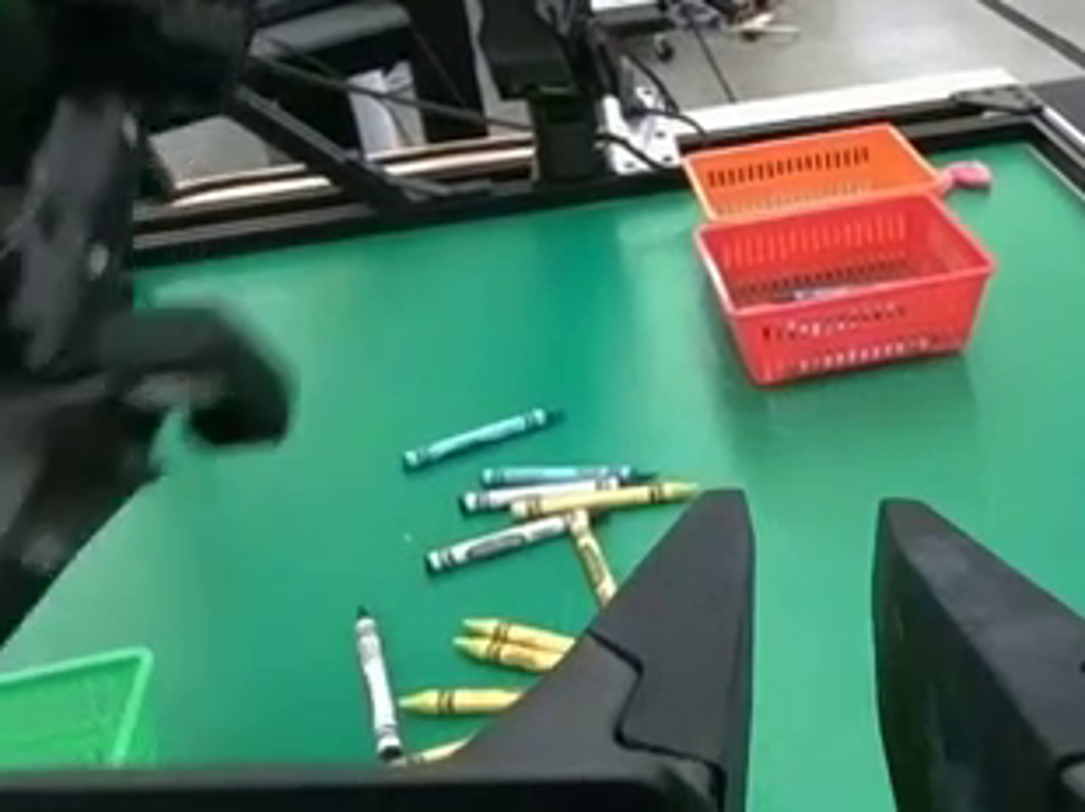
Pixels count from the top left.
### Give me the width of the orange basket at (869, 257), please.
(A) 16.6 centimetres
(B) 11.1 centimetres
A

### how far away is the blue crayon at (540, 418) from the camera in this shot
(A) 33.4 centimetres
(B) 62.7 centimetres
B

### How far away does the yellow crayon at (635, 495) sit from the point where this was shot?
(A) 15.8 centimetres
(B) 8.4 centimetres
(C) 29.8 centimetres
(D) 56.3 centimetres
D

